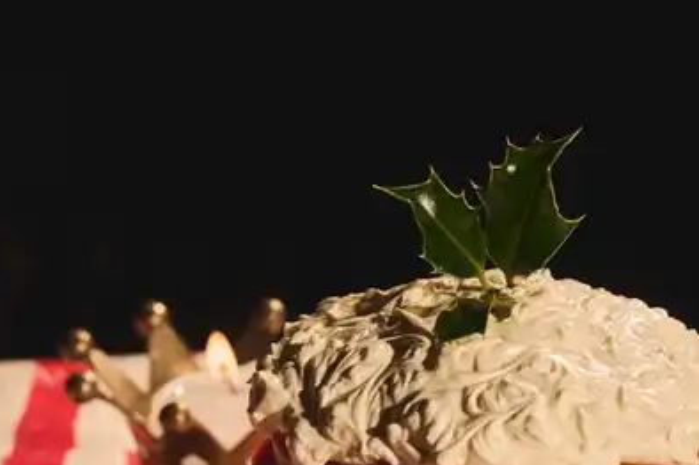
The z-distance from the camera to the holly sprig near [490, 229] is 1.088 m.
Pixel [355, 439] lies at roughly 1.081 m from the camera.
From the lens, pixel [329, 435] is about 1.085 m away.
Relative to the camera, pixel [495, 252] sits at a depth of 1.091 m.
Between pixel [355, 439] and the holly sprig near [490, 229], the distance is 0.079 m.
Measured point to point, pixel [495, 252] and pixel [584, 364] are 0.046 m apart.
